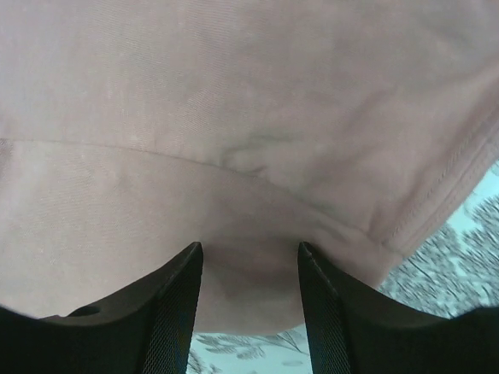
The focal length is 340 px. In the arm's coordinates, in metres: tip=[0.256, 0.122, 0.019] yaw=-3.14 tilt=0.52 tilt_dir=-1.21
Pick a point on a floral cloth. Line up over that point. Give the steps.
Floral cloth: at (469, 266)
Going straight down, the gripper lands at: (252, 241)
Offset right in the picture ~ 0.093 m
Offset up in the picture ~ -0.002 m
Picture right, in the arm's axes = (cos(yaw), sin(yaw)) = (cos(-3.14), sin(-3.14)) = (-1.000, -0.002)
Picture up, in the arm's axes = (-sin(yaw), cos(yaw)) = (0.002, -1.000)
Move = offset right * picture right + offset up * picture up = 0.093 * (-1.000, -0.002) + (-0.002) * (0.002, -1.000) = (-0.093, 0.002) m
New position = tip + move = (0.256, 0.122) + (-0.093, 0.002) = (0.163, 0.124) m
Distance to move = sqrt((-0.093)**2 + 0.002**2) = 0.093 m
Already lined up (within 0.02 m)? 0.093 >= 0.02, so no
